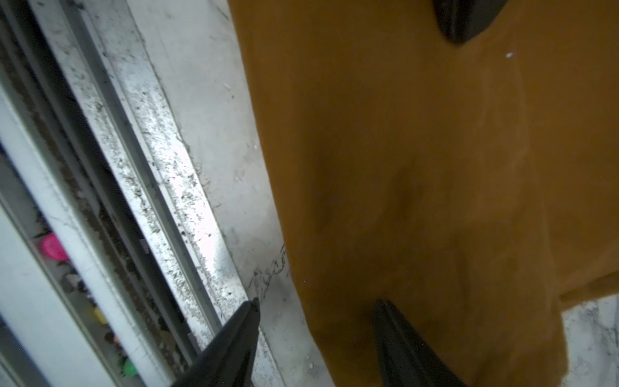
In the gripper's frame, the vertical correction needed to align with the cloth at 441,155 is 57 mm up.
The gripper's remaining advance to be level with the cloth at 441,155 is 37 mm.
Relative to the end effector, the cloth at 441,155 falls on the right.
